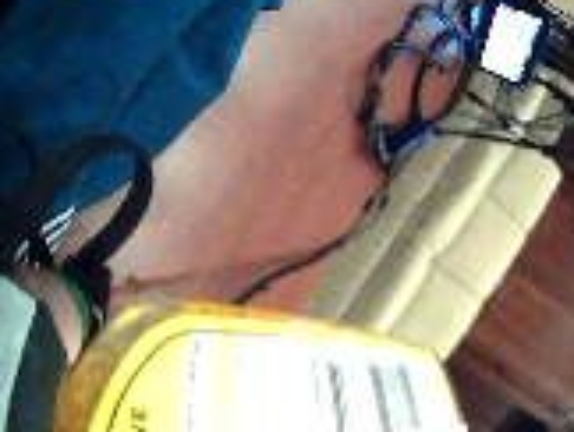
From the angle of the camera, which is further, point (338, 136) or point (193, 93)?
point (338, 136)

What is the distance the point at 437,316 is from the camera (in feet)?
3.003

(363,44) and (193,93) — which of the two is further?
(363,44)

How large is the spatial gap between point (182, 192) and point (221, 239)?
0.222 feet

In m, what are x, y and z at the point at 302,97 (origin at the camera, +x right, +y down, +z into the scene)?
(0.008, -0.099, 0.233)

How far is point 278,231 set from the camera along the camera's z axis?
31.7 centimetres

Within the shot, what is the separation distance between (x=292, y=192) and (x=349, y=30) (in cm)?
16.3

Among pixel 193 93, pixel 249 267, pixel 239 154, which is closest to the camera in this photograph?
pixel 193 93

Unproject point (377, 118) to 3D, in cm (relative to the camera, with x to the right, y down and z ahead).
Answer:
(9.2, -10.9, 29.9)

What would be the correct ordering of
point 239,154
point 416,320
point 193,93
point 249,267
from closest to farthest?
point 193,93, point 239,154, point 249,267, point 416,320

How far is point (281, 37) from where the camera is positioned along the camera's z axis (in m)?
0.187

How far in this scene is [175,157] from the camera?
195mm

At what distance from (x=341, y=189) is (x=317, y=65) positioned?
166 mm

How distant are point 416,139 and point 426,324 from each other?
2.771 feet

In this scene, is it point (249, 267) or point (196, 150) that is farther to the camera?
point (249, 267)

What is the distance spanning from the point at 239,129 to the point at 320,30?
0.098 meters

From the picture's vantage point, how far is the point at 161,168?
0.626 ft

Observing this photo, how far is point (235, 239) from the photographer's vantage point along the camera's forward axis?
10.97 inches

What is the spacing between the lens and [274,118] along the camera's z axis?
0.230 m

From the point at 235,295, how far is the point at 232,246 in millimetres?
77

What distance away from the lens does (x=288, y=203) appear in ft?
0.990

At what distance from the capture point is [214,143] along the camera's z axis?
20.9cm

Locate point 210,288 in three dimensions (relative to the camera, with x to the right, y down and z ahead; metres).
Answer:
(-0.081, 0.070, 0.291)
